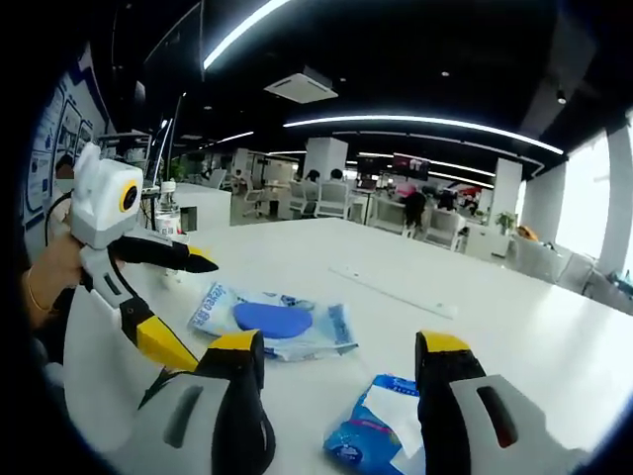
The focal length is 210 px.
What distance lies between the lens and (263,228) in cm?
77.0

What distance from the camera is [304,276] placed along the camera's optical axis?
43.5 cm

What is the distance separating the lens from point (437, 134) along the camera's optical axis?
3.87 metres

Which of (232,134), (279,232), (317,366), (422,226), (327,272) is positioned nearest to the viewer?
(317,366)

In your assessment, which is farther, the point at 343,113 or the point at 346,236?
the point at 343,113

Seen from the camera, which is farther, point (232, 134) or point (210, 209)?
point (232, 134)

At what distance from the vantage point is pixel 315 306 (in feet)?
1.03

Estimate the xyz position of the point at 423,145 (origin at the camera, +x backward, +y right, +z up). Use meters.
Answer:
(-4.493, 2.241, 2.371)

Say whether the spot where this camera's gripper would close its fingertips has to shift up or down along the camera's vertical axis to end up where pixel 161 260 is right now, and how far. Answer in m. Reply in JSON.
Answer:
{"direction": "up", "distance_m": 0.034}

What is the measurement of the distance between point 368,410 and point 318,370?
10.4cm

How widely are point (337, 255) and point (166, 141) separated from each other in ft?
2.67

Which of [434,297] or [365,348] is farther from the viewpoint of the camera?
[434,297]

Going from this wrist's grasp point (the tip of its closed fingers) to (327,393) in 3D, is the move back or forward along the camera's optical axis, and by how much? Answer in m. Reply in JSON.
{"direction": "forward", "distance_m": 0.047}

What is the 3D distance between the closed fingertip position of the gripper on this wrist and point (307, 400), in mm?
114

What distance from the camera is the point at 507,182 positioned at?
3398 mm

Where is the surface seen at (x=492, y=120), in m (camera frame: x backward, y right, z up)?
(-2.536, 2.915, 2.229)

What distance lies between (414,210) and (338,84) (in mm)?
2592

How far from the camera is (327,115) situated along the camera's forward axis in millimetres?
4025

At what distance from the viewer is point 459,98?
7.901ft

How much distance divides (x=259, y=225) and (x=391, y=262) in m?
0.52

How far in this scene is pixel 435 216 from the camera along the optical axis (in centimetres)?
261.2

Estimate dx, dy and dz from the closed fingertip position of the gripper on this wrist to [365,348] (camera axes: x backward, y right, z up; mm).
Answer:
(-123, 31, -87)

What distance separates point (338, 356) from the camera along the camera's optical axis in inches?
9.11

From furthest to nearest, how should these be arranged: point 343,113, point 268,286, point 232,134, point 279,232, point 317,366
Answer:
point 232,134 > point 343,113 > point 279,232 > point 268,286 > point 317,366

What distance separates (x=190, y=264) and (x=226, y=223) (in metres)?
2.00

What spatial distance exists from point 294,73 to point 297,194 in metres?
2.04

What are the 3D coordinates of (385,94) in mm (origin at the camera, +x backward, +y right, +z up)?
(-3024, 928, 2645)
